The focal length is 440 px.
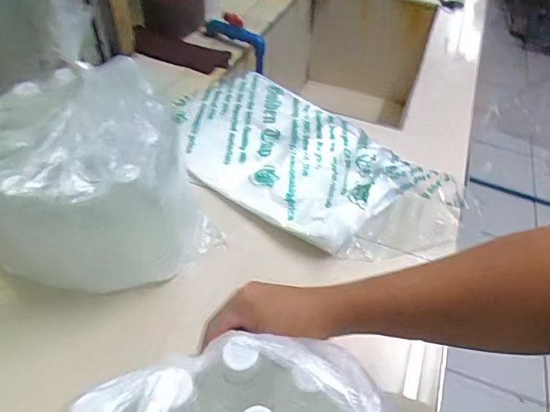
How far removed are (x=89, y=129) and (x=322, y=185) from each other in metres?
0.339

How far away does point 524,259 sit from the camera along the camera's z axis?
1.173 feet

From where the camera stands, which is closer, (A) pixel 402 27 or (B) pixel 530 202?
(A) pixel 402 27

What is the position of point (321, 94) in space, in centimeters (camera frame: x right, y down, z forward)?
(15.9, -38.3, 149.5)

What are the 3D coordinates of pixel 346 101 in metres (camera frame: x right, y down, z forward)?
(0.251, -0.365, 1.516)

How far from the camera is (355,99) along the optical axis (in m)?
1.503

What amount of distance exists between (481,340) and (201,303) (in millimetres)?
367

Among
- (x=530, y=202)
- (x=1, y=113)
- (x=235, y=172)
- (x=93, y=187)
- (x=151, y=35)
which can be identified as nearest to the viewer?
(x=93, y=187)

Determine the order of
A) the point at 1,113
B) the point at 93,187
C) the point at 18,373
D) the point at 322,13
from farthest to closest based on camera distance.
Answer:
the point at 322,13 → the point at 18,373 → the point at 1,113 → the point at 93,187

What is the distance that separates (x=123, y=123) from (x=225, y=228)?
0.217 metres

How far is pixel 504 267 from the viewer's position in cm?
36.5

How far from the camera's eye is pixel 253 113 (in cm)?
79.0

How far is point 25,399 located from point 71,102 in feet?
1.267

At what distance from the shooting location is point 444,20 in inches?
79.03

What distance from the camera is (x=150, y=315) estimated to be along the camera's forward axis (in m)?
0.618

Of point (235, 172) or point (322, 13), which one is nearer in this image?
point (235, 172)

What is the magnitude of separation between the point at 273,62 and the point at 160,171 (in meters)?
0.959

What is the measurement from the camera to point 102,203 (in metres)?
0.460

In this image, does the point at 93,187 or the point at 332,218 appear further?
the point at 332,218

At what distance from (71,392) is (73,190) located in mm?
312

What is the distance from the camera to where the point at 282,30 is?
125.5 cm

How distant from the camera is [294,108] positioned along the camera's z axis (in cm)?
80.5

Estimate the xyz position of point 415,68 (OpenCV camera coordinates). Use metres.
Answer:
(0.455, -0.447, 1.402)
